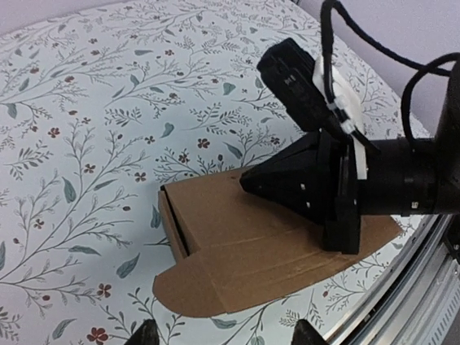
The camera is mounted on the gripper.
Someone directly in front of the camera, looking back at it, wants to face the aluminium rail located at (423, 301). Should they turn left or right?
Left.
If this photo were printed on thin paper and viewed from the front, which side would the aluminium rail located at (423, 301) be on, right or left?
Right.
